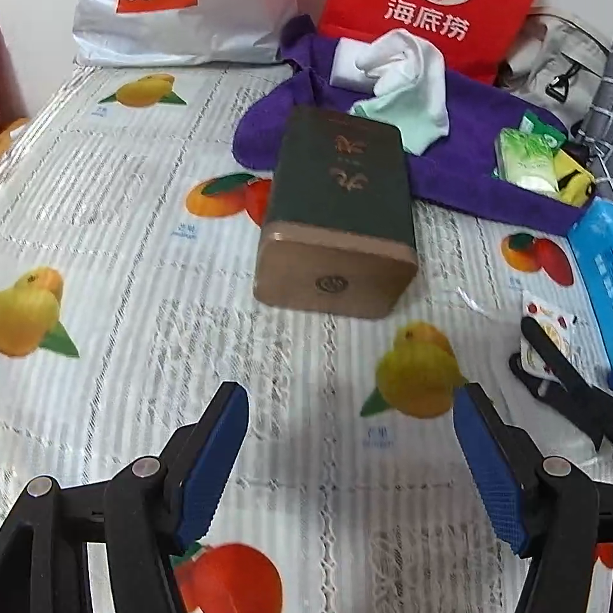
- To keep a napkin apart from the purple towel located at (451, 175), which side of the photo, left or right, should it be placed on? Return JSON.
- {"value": "left"}
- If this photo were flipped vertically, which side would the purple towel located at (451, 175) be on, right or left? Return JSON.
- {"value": "right"}
